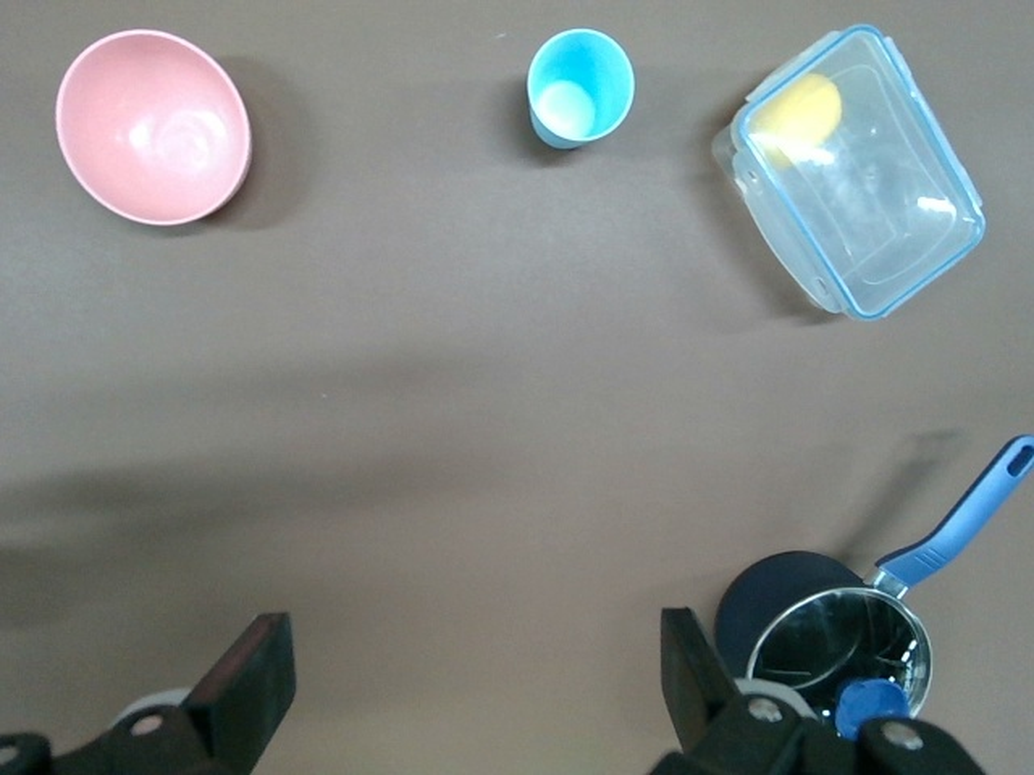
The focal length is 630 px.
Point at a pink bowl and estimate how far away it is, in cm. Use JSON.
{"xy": [152, 117], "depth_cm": 48.4}
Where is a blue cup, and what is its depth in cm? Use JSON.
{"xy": [579, 73], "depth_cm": 50.3}
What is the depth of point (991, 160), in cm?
55.8
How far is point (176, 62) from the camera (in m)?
0.462
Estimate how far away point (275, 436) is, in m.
0.549
